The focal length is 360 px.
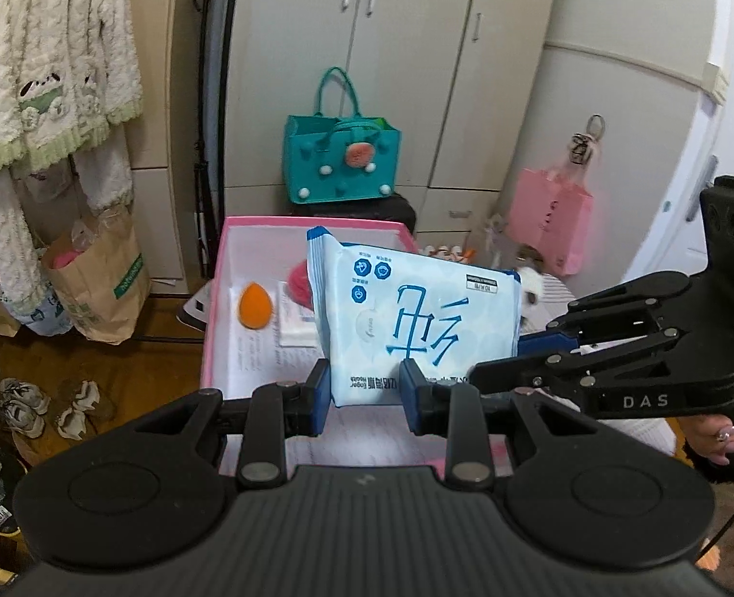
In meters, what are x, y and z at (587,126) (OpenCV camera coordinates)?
(0.705, -0.534, 0.885)

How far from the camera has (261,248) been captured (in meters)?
0.394

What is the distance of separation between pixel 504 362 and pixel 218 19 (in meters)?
1.194

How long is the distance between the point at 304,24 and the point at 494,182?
908 mm

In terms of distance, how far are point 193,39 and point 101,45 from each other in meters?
0.389

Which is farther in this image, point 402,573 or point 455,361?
point 455,361

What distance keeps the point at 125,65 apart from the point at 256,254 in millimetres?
743

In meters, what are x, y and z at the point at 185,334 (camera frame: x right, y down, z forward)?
(-0.632, 0.129, 1.135)

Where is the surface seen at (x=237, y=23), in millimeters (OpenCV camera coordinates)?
(-330, -697, 672)

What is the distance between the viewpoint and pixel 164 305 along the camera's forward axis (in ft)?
3.917

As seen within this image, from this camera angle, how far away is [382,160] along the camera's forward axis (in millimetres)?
905

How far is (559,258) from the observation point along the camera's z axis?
0.985m

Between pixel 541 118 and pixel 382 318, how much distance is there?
1292 mm

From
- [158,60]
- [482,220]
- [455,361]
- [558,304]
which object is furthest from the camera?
[482,220]

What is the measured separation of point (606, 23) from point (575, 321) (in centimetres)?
118.4

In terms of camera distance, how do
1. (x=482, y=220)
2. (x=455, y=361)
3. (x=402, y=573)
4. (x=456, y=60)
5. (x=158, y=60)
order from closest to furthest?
(x=402, y=573)
(x=455, y=361)
(x=158, y=60)
(x=456, y=60)
(x=482, y=220)

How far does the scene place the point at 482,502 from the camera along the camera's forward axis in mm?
51

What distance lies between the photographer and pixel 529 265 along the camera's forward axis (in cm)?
46.0

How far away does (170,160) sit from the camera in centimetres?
95.0

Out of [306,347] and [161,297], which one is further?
[161,297]

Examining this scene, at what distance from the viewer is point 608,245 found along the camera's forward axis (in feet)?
2.857

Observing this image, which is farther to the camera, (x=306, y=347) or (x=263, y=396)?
(x=306, y=347)

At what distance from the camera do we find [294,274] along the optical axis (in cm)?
38.7
